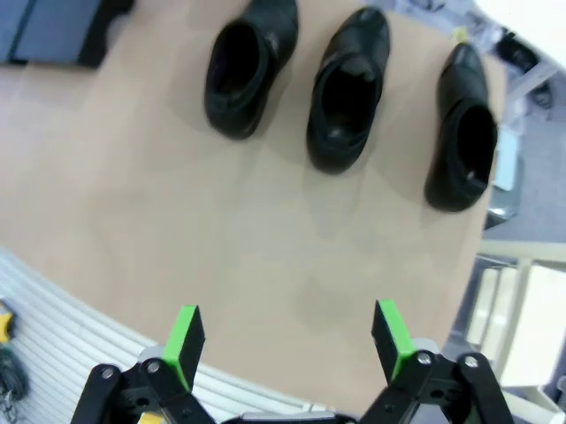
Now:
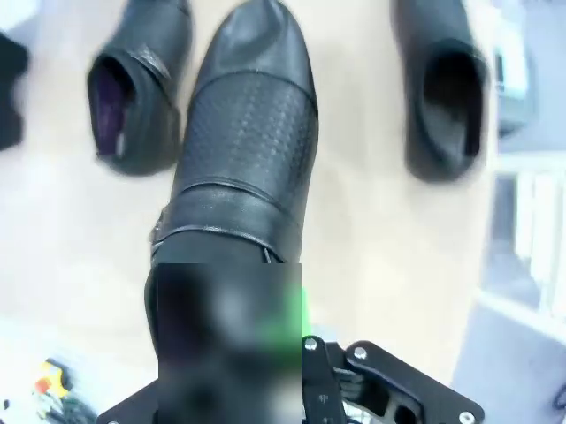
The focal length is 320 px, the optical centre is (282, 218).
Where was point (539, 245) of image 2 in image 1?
[495, 328]
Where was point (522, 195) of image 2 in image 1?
[485, 287]
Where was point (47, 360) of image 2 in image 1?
[1, 300]
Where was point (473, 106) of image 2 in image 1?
[488, 154]
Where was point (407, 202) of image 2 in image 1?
[420, 221]
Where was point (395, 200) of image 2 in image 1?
[412, 217]
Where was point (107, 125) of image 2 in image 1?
[218, 76]
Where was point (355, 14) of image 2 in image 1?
[416, 77]
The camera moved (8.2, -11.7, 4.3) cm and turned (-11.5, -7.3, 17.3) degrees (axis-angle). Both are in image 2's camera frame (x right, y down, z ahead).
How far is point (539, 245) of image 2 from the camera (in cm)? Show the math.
In image 1: (495, 328)
Lens distortion: too large to triangulate
Estimated depth ≈ 70.7 cm
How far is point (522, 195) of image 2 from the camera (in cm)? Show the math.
In image 1: (485, 287)
Lens distortion: too large to triangulate
Estimated depth ≈ 91.1 cm
